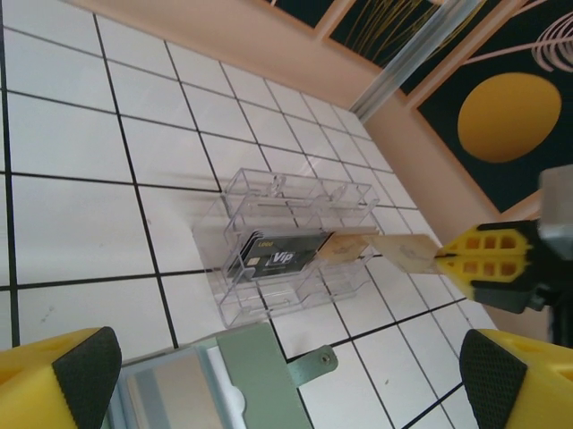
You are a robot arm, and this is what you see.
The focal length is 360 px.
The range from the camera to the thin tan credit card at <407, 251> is 11.5 in.
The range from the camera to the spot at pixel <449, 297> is 23.4 in.
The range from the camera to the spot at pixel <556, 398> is 2.5 in.
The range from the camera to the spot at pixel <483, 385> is 3.3 in.
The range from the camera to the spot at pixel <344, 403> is 13.2 in.
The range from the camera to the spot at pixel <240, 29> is 24.0 in.
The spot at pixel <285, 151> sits 21.9 in from the camera.
